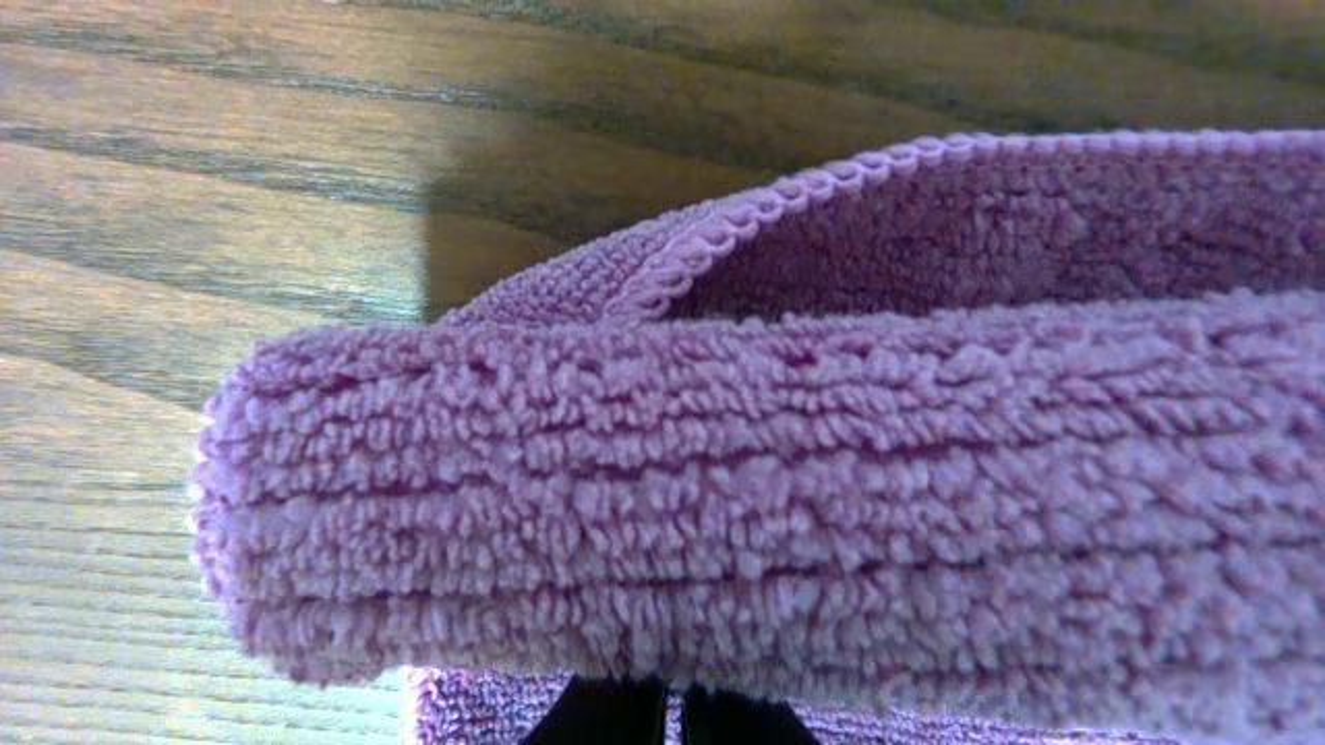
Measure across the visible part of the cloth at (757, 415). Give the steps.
Actual size ≈ 4.7 cm
Edges: (757, 189), (757, 696)
Apparent size = 696 − 189 = 507 px
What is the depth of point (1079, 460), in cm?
4.7
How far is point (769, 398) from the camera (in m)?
0.05
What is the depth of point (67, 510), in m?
0.09
